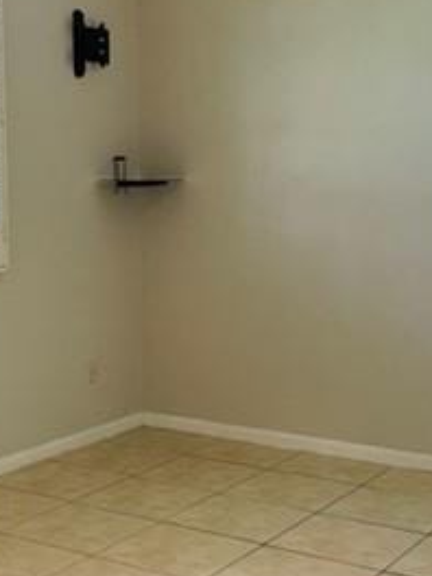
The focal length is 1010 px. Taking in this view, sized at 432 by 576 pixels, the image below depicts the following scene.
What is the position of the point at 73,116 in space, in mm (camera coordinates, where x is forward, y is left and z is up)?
(4761, 681, 816)

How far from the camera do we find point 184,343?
5.20m

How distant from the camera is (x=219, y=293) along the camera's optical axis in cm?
507

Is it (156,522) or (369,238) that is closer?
(156,522)

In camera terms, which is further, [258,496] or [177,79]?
[177,79]

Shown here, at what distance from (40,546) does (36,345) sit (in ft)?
4.20

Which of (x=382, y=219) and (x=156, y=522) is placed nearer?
(x=156, y=522)

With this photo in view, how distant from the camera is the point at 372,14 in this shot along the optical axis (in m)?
4.51

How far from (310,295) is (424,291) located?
54 cm

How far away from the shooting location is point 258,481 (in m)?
4.39

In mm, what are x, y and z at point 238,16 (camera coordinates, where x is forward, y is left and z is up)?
(4853, -104, 1297)

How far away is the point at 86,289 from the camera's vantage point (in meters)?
4.93

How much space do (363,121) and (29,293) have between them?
169 centimetres

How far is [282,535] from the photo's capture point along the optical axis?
146 inches

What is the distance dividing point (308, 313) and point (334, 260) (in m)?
0.28

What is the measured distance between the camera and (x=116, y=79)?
16.6 ft

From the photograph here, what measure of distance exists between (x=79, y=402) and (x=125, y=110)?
58.9 inches

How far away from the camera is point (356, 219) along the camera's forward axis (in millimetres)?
4633

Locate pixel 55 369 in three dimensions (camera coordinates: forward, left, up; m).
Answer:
(4.77, 0.77, -0.39)

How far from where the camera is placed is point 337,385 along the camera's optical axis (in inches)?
187

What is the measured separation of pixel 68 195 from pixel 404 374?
1.75 meters
